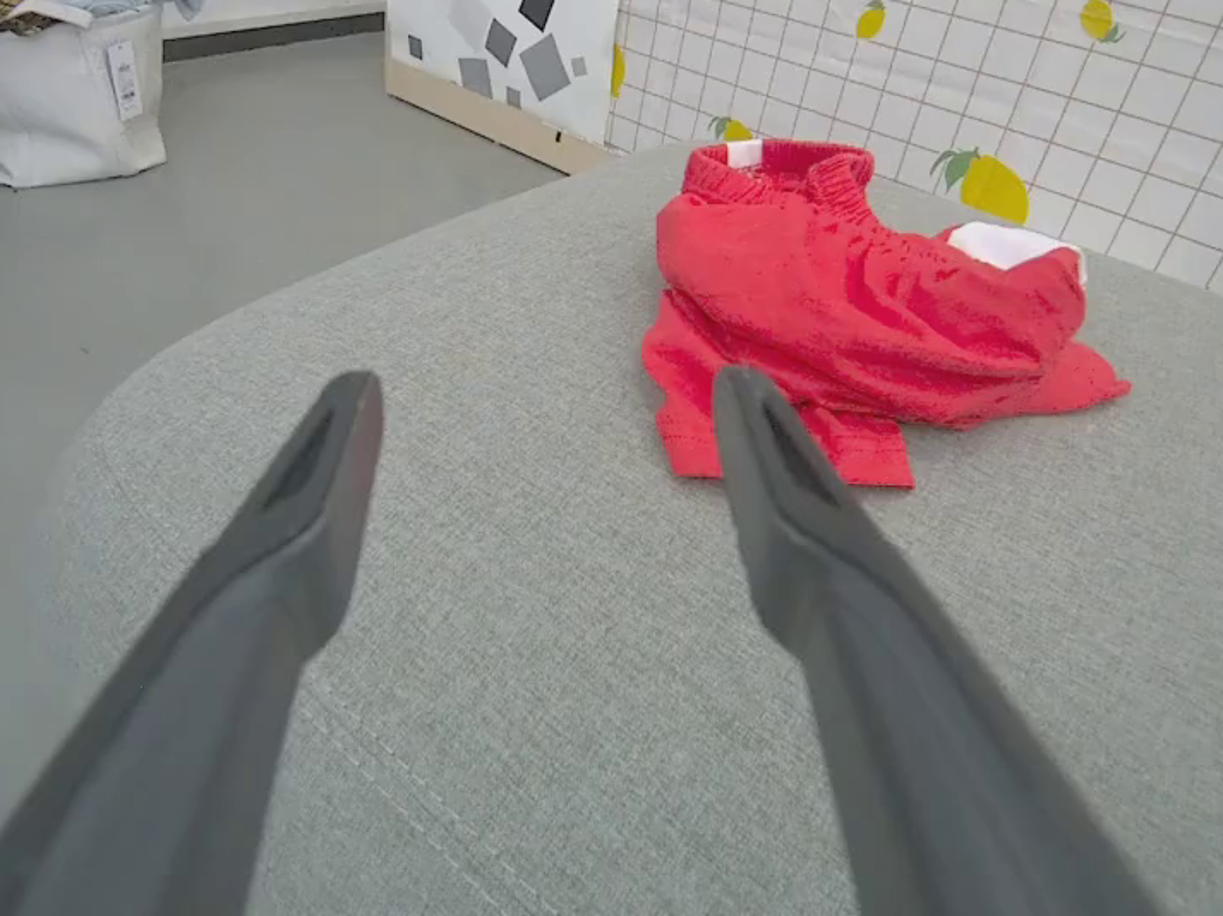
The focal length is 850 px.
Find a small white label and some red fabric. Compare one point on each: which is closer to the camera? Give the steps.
Small white label: pixel (117, 52), depth: about 113.7 cm
Red fabric: pixel (903, 335), depth: about 28.6 cm
Comparison: 28.6 < 113.7
Closer: red fabric
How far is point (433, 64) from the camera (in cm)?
144.0
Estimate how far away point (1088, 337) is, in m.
0.382
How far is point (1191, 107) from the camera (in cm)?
78.2
